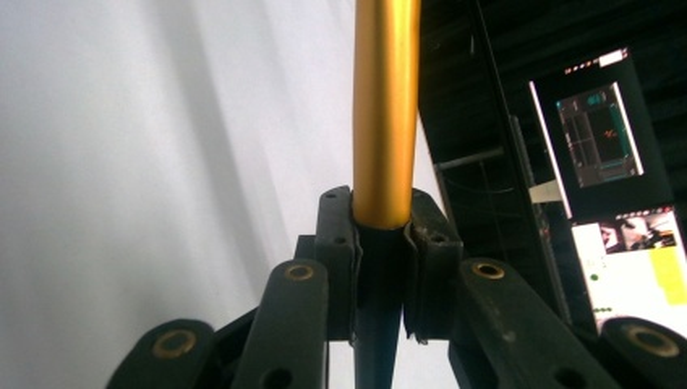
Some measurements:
Q1. Is it the case that the spot at (91,198) lies farther from the camera than the spot at (320,279)? Reply YES or NO.
A1. YES

Q2. the spot at (85,93) further than 0.06 m from cam
Reply YES or NO.
A2. YES

Q3. Estimate depth: the spot at (640,151). Give it in m.
A3. 1.382

Q4. From where this photo was taken, how far away is the spot at (282,159) in m?
A4. 0.168

Q5. Find the real distance, not the image one, between the spot at (91,198) and the spot at (85,93). Give it in m.
A5. 0.030

Q6. What is the distance between the camera and the spot at (431,206) in m?
A6. 0.094

Q7. What's the distance to the spot at (93,341) from the camera position in m?
A7. 0.085

